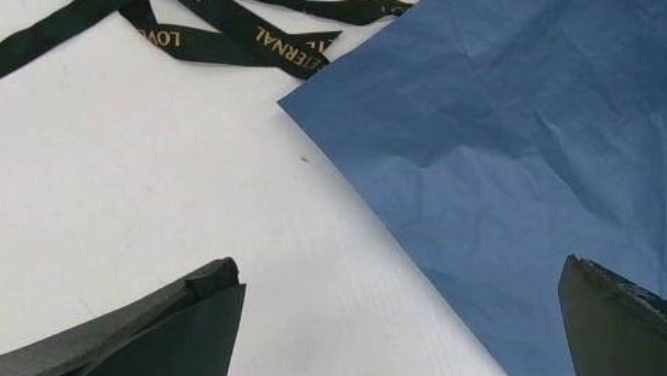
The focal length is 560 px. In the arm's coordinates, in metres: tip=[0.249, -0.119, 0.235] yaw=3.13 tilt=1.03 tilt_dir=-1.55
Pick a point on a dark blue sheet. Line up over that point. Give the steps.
Dark blue sheet: pixel (581, 98)
Spot straight below the gripper: (426, 281)
Error right in the image ≈ 0.107 m
Error up in the image ≈ 0.122 m
Image right, in the arm's axes = (cos(yaw), sin(yaw)) = (cos(3.13), sin(3.13)) = (-1.000, 0.012)
Image up, in the arm's axes = (-sin(yaw), cos(yaw)) = (-0.012, -1.000)
Move = error right × image right + error up × image up = 0.107 × (-1.000, 0.012) + 0.122 × (-0.012, -1.000) = (-0.108, -0.121) m
Goal = tip + move = (0.249, -0.119) + (-0.108, -0.121) = (0.141, -0.240) m
Length of the move = √((-0.108)² + (-0.121)²) = 0.162 m
Lined up already (within 0.02 m)? 0.162 ≥ 0.02, so no
